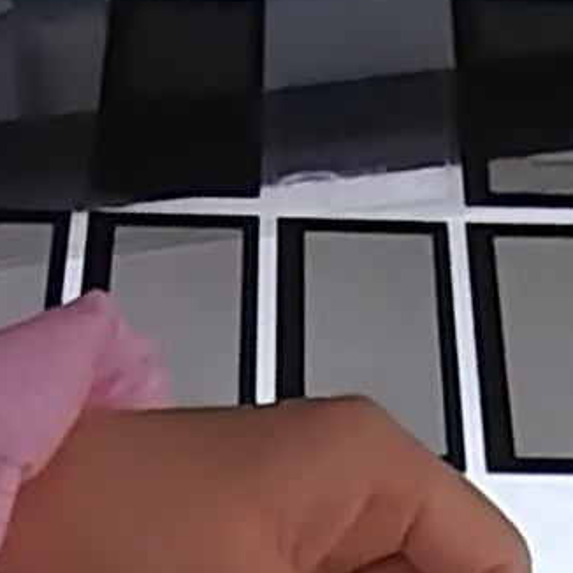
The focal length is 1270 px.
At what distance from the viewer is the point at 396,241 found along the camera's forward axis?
1.262 ft

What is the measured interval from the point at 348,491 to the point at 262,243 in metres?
0.147

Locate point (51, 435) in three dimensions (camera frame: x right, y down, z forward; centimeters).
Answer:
(-4.4, 2.8, 23.4)

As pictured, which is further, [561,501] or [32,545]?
[561,501]

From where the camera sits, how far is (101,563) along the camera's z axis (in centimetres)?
23.6

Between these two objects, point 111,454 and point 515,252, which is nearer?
point 111,454

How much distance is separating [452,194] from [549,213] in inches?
1.22

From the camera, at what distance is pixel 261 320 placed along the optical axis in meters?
0.370

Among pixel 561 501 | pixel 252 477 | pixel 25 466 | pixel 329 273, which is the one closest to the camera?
pixel 25 466

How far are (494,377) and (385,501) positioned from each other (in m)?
0.122

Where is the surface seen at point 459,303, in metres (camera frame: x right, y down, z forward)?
(0.051, 0.005, 0.375)

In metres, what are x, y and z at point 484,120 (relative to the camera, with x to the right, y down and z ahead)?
(0.063, -0.053, 0.412)

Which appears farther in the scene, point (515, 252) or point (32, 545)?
point (515, 252)

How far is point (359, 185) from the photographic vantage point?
399 millimetres

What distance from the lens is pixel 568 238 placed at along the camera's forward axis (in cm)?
38.7

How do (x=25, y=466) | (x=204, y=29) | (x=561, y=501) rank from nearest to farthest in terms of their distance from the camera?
(x=25, y=466) < (x=561, y=501) < (x=204, y=29)

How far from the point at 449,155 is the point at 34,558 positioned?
0.704ft

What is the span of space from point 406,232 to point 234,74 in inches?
3.18

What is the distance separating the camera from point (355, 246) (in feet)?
1.264

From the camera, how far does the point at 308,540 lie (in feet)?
0.814

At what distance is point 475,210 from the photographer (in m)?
0.392

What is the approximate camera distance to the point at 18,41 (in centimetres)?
45.9
